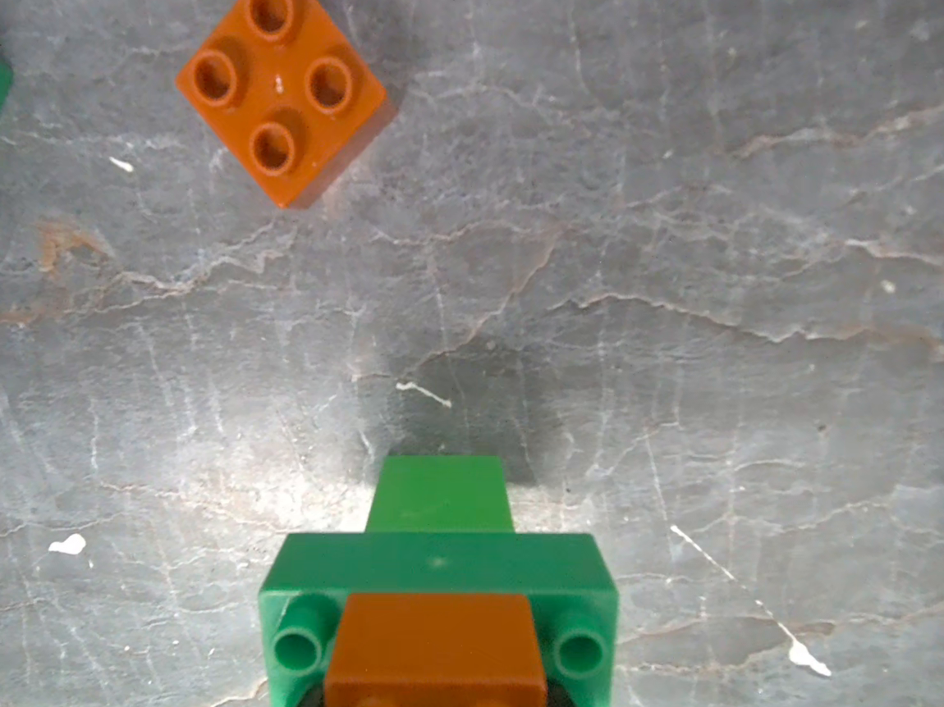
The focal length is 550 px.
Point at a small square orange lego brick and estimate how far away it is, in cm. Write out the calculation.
Location: (277, 83)
Endpoints: (222, 139), (345, 37)
Apparent size = √((345 − 222)² + (139 − 37)²) = 160 px
True size ≈ 3.2 cm
Depth = focal length × true size ÷ apparent size = 550 × 3.2 ÷ 160 = 11.0 cm
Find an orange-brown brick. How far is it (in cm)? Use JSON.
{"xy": [436, 688], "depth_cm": 7.9}
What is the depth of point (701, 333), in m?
0.139
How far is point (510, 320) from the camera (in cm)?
14.0
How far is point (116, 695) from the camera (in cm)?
17.9
